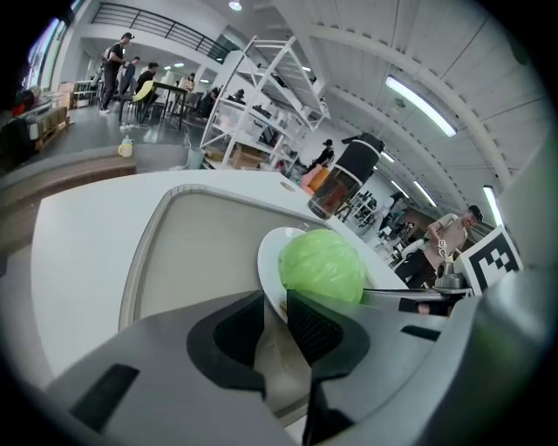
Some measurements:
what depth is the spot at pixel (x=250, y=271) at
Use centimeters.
12.6 centimeters.

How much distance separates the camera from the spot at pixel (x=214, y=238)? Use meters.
0.132 meters.

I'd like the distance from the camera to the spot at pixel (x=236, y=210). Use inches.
7.4 inches.

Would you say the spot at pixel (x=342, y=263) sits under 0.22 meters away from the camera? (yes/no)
Yes.

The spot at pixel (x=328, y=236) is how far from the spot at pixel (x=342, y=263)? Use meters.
0.029 meters.

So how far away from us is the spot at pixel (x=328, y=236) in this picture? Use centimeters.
12.4 centimeters.

